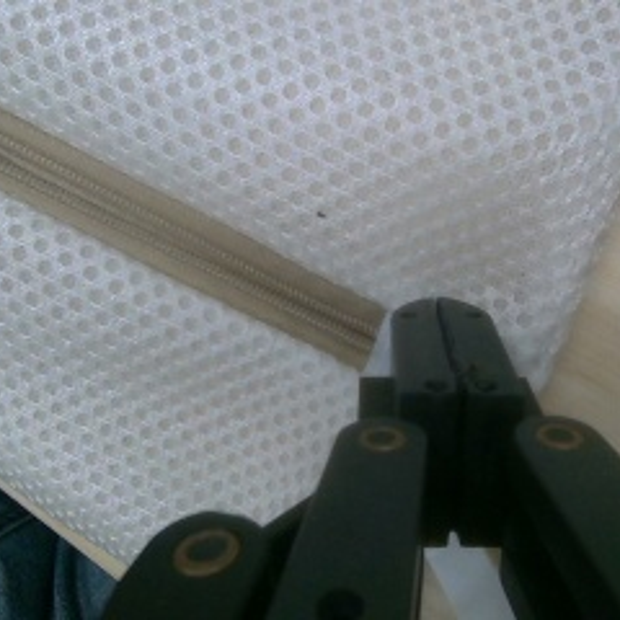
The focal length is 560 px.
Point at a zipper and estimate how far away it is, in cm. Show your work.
Position in the image: (94, 215)
Endpoints: (81, 229), (114, 168)
Size in the image = √((114 - 81)² + (229 - 168)²) = 69 px
True size ≈ 1.7 cm
Depth = focal length · true size / size in the image = 560 · 1.7 / 69 = 13.8 cm
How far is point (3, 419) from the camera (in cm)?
14.2
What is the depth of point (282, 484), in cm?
12.3
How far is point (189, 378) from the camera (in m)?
0.14
